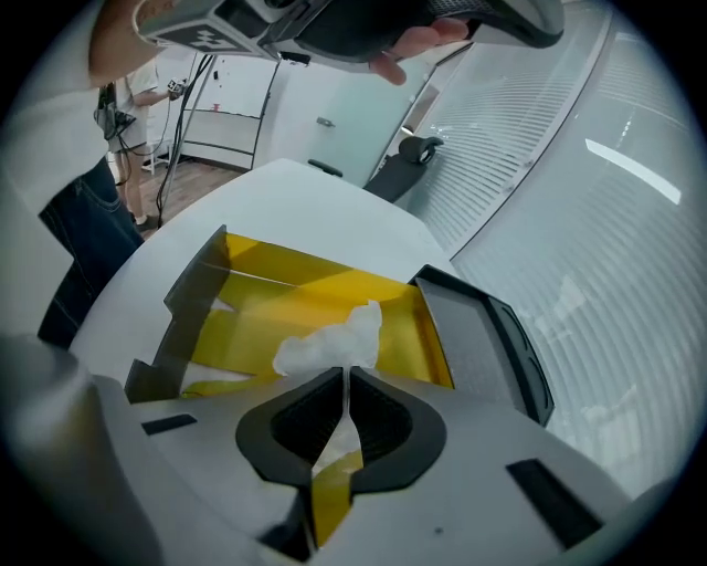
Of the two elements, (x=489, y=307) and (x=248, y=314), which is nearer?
(x=248, y=314)

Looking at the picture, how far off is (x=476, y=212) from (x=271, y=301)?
0.587 metres

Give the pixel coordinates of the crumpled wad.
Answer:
(329,346)

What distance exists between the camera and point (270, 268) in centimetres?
16.7

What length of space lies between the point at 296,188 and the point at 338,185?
7.48 inches

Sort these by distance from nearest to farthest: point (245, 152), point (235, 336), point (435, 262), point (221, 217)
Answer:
point (235, 336), point (221, 217), point (435, 262), point (245, 152)

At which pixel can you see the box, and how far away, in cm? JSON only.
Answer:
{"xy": [289, 266], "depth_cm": 16.8}

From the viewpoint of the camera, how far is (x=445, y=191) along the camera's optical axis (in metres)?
0.587

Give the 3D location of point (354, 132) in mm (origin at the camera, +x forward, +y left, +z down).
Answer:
(1492, -6, -1673)

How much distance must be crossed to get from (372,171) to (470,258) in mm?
1842

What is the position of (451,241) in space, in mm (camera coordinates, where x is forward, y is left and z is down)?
(505, -327, -136)

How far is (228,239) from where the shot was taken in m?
0.138

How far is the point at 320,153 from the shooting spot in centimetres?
162.7

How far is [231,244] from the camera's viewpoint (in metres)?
0.143

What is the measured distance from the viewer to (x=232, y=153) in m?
1.565

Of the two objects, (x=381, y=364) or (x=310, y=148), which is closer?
(x=381, y=364)

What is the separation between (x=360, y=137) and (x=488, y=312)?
7.023 feet

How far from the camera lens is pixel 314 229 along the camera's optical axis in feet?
0.916

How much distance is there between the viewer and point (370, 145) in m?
1.594
